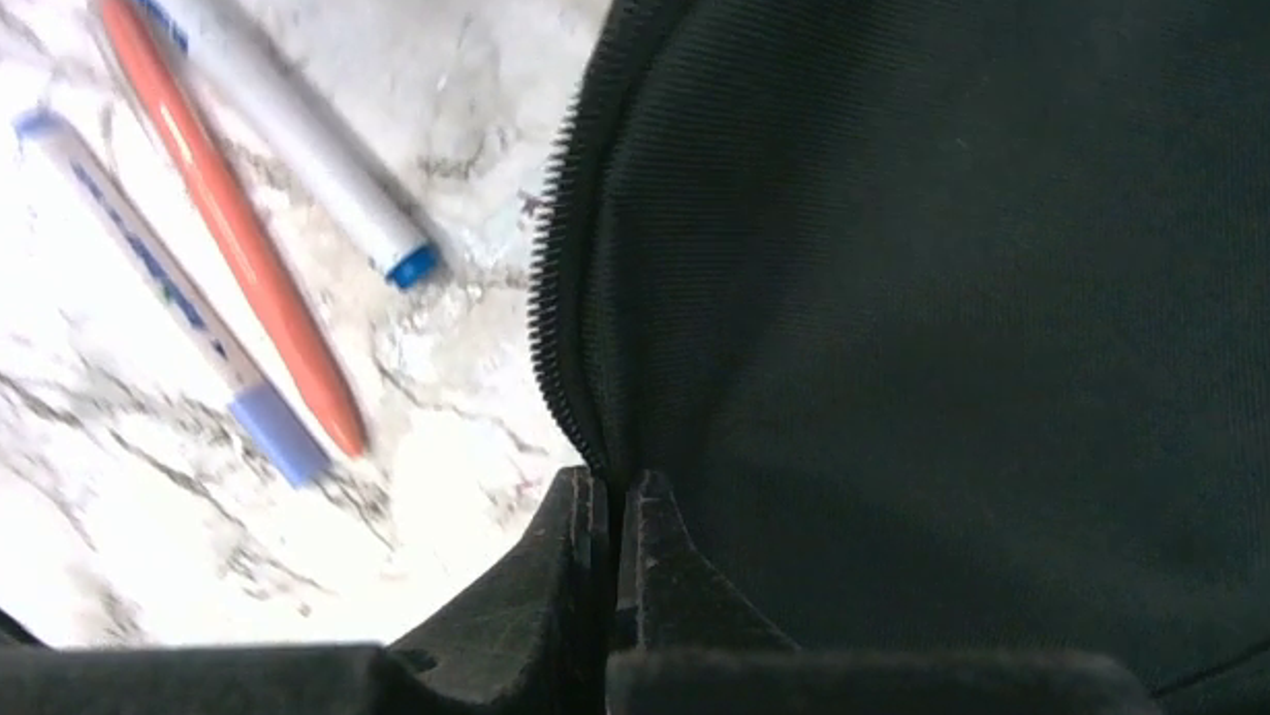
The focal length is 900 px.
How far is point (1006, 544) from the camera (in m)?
0.19
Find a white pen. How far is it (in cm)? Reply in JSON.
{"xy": [48, 137], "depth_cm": 24.0}
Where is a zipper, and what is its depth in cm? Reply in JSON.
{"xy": [645, 9], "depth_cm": 15.6}
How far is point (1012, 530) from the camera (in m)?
0.19
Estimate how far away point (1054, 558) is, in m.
0.19
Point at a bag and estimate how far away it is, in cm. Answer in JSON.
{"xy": [1029, 286], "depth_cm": 18.1}
